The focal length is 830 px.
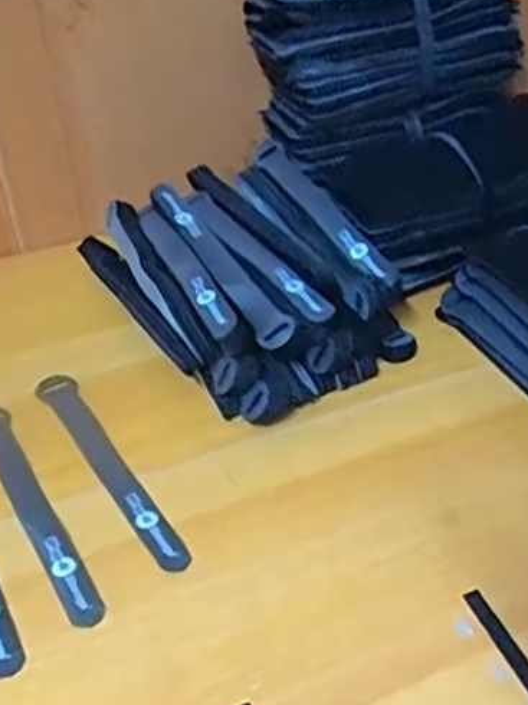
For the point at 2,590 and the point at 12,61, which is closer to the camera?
the point at 2,590

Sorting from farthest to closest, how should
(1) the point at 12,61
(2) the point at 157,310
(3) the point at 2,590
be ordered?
(1) the point at 12,61
(2) the point at 157,310
(3) the point at 2,590

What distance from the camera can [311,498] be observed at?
1.689 feet

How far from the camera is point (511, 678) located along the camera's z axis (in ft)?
1.35

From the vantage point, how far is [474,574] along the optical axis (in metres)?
0.46

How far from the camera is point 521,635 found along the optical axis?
0.43m

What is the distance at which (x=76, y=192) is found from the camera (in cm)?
73.7

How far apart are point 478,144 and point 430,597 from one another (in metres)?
0.40

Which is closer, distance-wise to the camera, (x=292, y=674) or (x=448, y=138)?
(x=292, y=674)

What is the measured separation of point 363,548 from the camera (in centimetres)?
48.4

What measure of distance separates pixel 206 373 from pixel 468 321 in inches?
8.05

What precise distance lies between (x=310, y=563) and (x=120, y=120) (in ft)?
1.39

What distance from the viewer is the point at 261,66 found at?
0.73m

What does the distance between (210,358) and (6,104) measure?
281 mm

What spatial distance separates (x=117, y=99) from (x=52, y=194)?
0.314 feet

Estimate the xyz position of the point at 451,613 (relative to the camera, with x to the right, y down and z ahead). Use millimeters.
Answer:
(103, 144, 445)

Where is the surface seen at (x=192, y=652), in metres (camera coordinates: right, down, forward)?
(-0.038, 0.159, 0.436)

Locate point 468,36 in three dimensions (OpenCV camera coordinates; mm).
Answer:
(163, -251, 677)

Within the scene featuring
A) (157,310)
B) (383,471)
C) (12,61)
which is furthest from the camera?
(12,61)

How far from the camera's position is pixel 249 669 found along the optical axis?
0.43 m

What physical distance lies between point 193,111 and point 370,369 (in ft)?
0.95

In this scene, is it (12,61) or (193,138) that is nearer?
(12,61)

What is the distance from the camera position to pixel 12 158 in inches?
27.74
